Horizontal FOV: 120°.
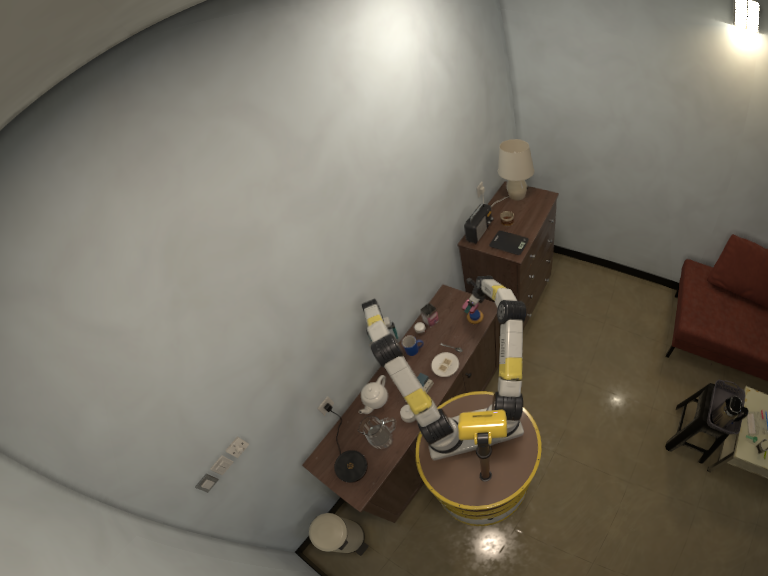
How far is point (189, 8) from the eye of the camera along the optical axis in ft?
2.318

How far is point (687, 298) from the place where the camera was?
6.847 feet

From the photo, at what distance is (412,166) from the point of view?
173.5 centimetres

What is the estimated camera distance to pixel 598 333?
2.617 meters

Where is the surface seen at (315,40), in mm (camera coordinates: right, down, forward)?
(-240, -867, 1067)

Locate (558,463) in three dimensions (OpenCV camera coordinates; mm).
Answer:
(1173, 1180, 2079)

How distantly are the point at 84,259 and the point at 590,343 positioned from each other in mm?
3101

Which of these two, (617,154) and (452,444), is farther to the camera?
(617,154)

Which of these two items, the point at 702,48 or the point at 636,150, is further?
the point at 636,150

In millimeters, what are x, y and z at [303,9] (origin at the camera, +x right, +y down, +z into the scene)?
(-274, -948, 977)

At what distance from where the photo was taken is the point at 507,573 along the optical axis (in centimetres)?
169.2

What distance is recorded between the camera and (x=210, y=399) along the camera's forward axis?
3.978ft

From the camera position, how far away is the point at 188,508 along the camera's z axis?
1229 millimetres

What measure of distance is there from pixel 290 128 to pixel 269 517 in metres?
1.924

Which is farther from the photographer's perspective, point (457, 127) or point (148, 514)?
point (457, 127)

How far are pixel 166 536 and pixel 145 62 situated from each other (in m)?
1.659

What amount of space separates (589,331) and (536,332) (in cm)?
45.6

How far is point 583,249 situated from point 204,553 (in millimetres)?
3579

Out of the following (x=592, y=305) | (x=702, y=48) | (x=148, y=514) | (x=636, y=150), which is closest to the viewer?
(x=148, y=514)

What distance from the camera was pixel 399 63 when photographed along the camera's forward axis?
4.657ft

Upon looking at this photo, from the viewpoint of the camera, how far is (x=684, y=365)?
85.29 inches

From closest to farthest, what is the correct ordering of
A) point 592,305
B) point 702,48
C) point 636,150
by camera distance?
1. point 702,48
2. point 636,150
3. point 592,305

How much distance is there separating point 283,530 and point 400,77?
2540mm
